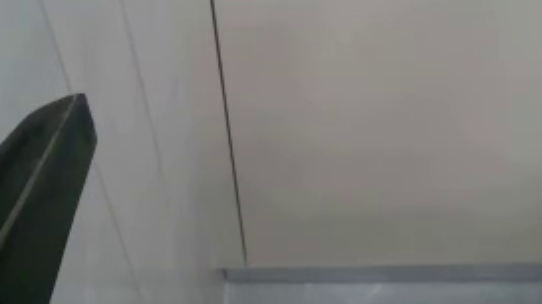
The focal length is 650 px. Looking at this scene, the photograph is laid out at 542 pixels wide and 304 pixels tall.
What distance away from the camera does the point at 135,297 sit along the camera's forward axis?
1.271ft

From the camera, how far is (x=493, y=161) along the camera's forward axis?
59.9 centimetres

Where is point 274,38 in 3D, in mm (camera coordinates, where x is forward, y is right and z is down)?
(497, 3, -87)

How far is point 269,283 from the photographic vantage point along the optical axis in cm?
82.1

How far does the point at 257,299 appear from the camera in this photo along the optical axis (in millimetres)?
805

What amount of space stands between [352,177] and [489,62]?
0.17 meters

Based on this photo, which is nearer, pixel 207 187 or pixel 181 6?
pixel 181 6

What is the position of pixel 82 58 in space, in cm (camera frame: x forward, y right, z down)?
(28.4, -8.2, -4.1)

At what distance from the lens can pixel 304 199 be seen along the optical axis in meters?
0.63

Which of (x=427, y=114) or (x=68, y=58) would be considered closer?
(x=68, y=58)

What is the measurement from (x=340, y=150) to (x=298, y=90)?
81 mm

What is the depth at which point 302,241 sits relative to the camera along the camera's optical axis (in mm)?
685

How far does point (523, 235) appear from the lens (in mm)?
679

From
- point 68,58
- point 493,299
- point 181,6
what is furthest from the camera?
point 493,299

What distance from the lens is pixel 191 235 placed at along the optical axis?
56.2cm

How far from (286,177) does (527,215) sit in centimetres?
25.4

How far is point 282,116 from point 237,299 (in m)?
0.33

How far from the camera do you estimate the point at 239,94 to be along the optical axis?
1.764ft

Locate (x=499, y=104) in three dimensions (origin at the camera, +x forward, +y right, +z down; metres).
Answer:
(0.549, 0.195, -0.041)

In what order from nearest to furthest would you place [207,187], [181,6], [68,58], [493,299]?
[68,58], [181,6], [207,187], [493,299]

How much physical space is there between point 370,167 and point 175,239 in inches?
8.02

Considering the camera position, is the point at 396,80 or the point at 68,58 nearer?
the point at 68,58

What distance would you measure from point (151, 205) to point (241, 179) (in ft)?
0.65
